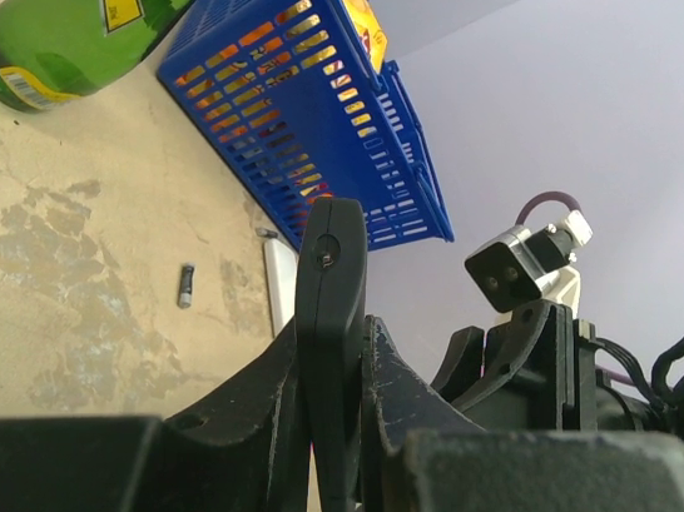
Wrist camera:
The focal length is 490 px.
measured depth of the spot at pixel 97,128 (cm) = 39.7
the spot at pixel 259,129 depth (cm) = 54.4
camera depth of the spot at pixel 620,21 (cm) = 79.0
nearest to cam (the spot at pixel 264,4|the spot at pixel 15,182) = spot at pixel 15,182
